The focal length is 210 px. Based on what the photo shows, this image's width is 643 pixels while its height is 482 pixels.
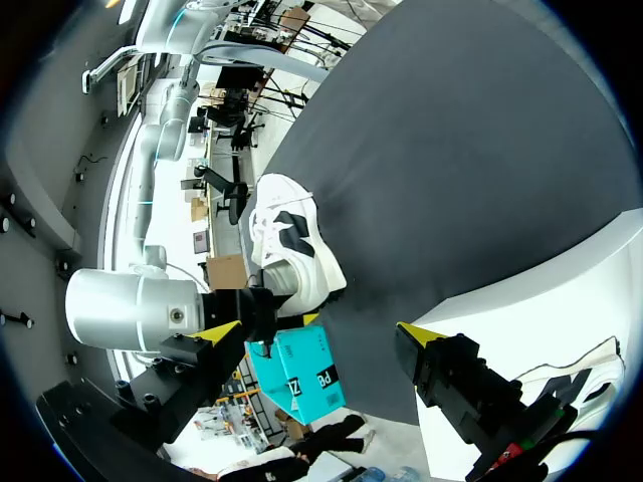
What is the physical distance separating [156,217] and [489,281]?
398.9 centimetres

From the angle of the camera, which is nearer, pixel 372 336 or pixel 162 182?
pixel 372 336

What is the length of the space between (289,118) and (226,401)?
12.269 ft

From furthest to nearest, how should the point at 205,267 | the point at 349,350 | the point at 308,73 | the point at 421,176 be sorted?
the point at 205,267
the point at 308,73
the point at 349,350
the point at 421,176

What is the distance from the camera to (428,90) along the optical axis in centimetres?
28.1

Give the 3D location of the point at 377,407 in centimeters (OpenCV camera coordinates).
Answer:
(15.4, 43.1, 43.2)

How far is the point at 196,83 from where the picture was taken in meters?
0.598

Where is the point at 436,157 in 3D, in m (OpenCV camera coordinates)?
(0.200, -0.153, 0.302)

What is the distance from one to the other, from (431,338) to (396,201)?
0.352 meters

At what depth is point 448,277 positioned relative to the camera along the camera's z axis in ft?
1.001

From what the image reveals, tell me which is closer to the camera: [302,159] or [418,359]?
[418,359]

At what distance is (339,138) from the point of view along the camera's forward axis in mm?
494

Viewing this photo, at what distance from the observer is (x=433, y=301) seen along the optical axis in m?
0.329

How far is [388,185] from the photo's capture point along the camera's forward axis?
0.393 m

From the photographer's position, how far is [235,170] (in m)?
3.850

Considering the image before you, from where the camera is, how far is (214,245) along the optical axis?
2.772m

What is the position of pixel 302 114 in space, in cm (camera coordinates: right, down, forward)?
(-5.7, -44.6, 62.1)

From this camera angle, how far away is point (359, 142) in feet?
1.449

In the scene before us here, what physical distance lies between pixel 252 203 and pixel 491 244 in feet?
3.316

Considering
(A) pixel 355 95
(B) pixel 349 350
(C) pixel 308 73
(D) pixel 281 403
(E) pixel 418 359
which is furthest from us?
(C) pixel 308 73

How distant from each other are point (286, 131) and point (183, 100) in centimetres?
193.8

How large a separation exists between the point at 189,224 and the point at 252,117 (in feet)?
6.943
